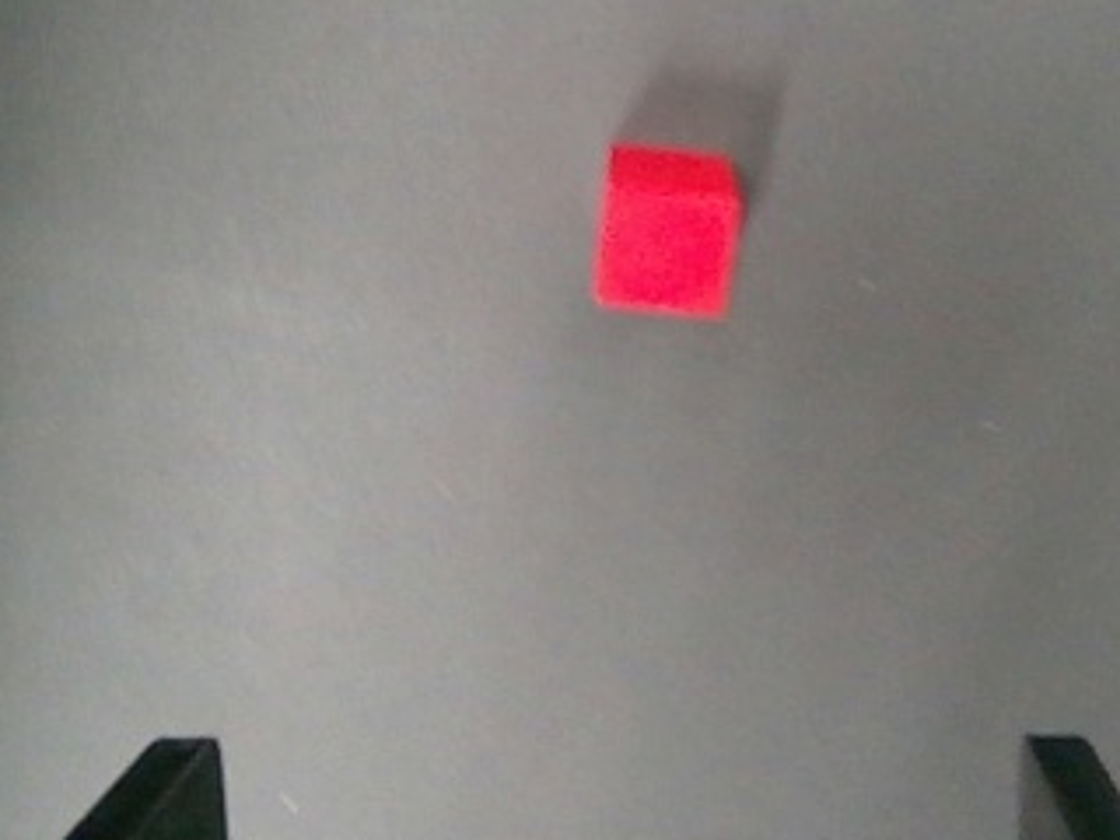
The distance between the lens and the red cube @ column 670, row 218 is 14in.
